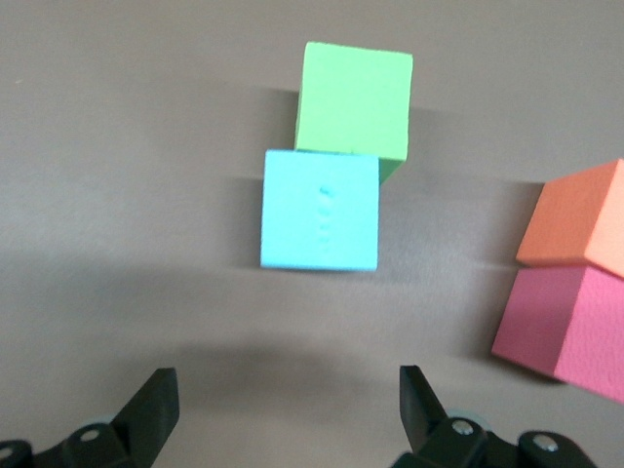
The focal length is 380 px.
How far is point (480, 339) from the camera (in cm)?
25.1
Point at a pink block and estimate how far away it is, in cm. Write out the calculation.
Position in the image: (562, 326)
Edge pixels: (556, 378), (594, 268)
Apparent span = √((594 − 556)² + (378 − 268)²) = 116 px
Real span ≈ 6.2 cm
Distance from the camera = focal length × real span / apparent span = 380 × 6.2 / 116 = 20.3 cm
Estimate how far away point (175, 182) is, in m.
0.252
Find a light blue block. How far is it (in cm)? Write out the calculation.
Position in the image: (322, 195)
Edge pixels: (318, 269), (323, 153)
Apparent span = √((323 − 318)² + (269 − 153)²) = 116 px
Real span ≈ 5.9 cm
Distance from the camera = focal length × real span / apparent span = 380 × 5.9 / 116 = 19.3 cm
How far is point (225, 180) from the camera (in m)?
0.254
